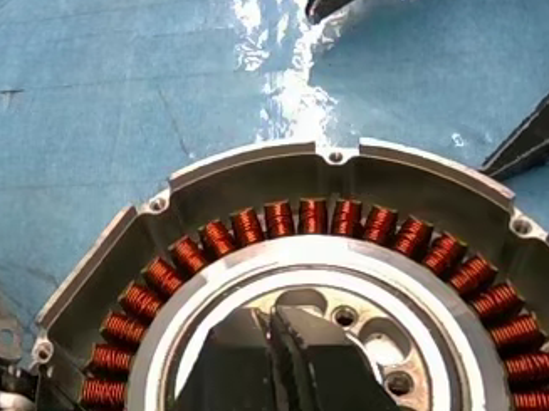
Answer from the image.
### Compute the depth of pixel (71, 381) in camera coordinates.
10.9 cm.

